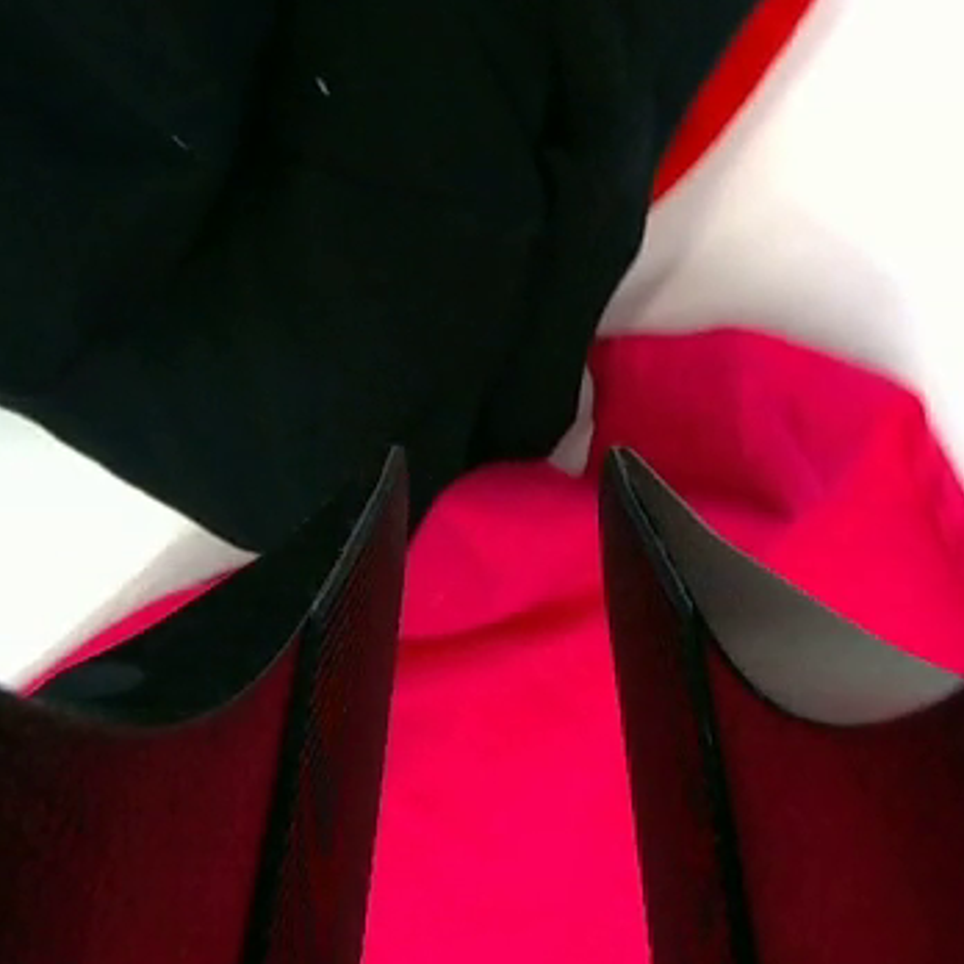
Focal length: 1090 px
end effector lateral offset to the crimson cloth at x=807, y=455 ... 2.9 in to the right
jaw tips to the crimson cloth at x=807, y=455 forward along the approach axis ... 2.7 in
